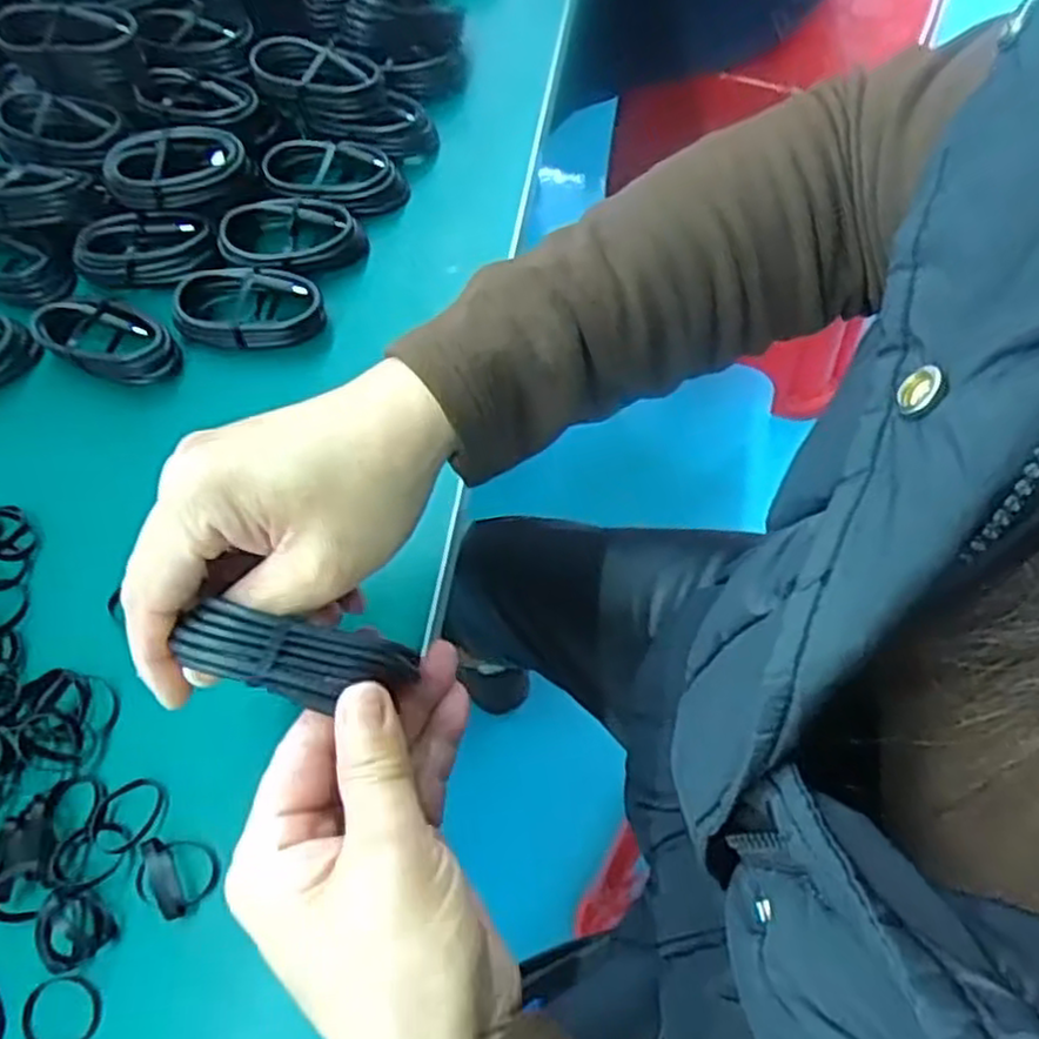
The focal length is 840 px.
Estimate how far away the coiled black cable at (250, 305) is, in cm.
41.8
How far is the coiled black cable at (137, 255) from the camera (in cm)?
43.7
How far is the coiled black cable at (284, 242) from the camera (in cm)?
43.2
